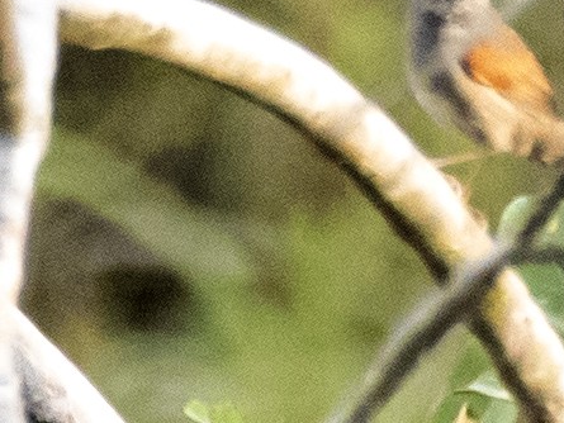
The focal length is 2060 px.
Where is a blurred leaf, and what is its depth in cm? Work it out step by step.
Pixel: (142, 209)
Edges: (51, 148), (249, 277)
Size in pixels = √((249 − 51)² + (277 − 148)²) = 236 px
Real size ≈ 10.4 cm
Depth = focal length × real size ÷ size in pixels = 2060 × 10.4 ÷ 236 = 90.8 cm
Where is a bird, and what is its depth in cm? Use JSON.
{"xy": [493, 76], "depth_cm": 67.4}
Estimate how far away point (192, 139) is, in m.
0.979
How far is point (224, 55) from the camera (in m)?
0.416
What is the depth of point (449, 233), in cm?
42.6
